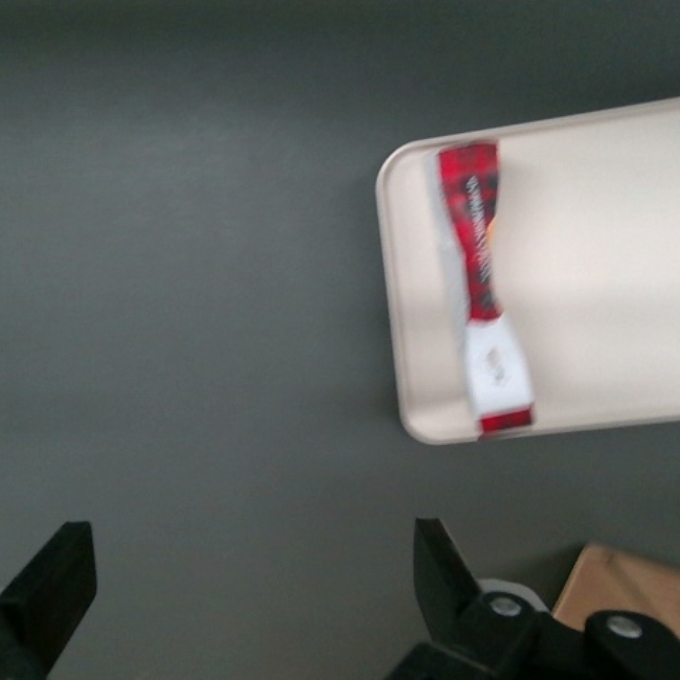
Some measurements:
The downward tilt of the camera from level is 77 degrees.
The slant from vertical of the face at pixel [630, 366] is 89 degrees.
